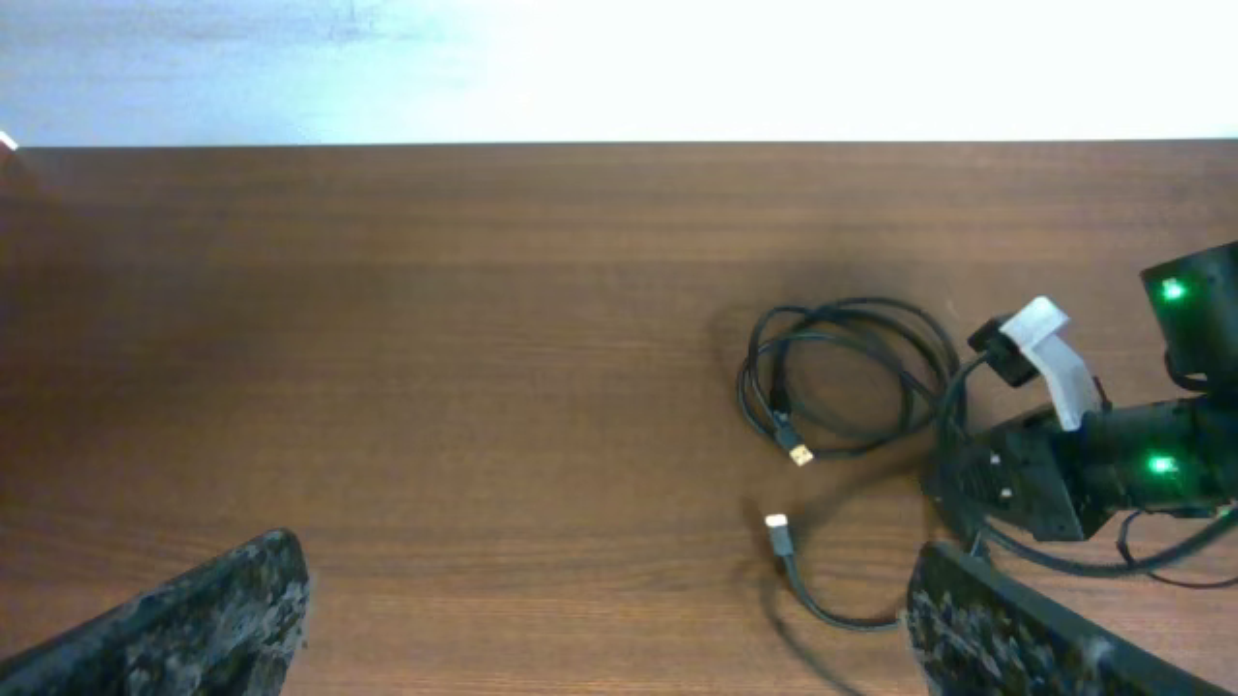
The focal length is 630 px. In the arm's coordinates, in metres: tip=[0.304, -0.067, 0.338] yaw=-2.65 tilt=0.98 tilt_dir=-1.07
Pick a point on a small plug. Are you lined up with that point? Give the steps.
Small plug: pixel (776, 521)
Going straight down, the gripper lands at: (630, 678)
Offset right in the picture ≈ 0.102 m
Offset up in the picture ≈ 0.096 m
Picture right, in the arm's axes = (cos(yaw), sin(yaw)) = (cos(-2.65), sin(-2.65)) = (-0.882, -0.472)
Picture up, in the arm's axes = (-sin(yaw), cos(yaw)) = (0.472, -0.882)
Move = offset right × picture right + offset up × picture up = 0.102 × (-0.882, -0.472) + 0.096 × (0.472, -0.882) = (-0.045, -0.133) m
New position = tip + move = (0.304, -0.067) + (-0.045, -0.133) = (0.259, -0.200) m
Distance to move = √((-0.045)² + (-0.133)²) = 0.140 m
Lined up (within 0.02 m)? 0.140 ≥ 0.02, so no
